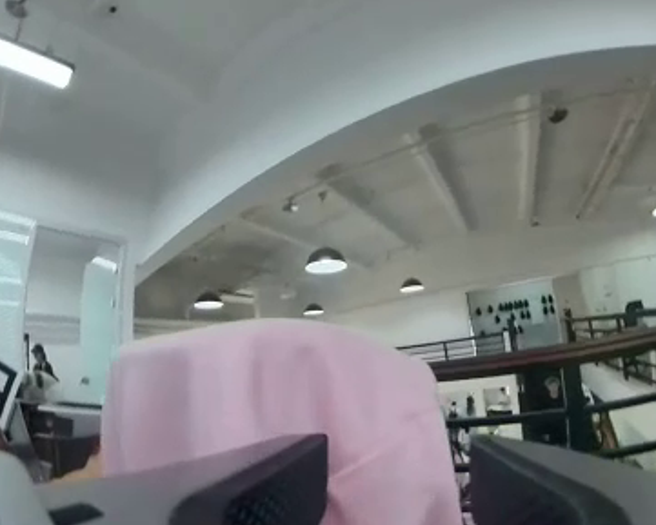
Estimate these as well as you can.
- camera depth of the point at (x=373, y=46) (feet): 5.0
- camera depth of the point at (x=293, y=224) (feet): 18.9
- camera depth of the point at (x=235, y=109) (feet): 7.8
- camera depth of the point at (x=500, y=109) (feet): 9.3
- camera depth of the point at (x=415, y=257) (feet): 22.2
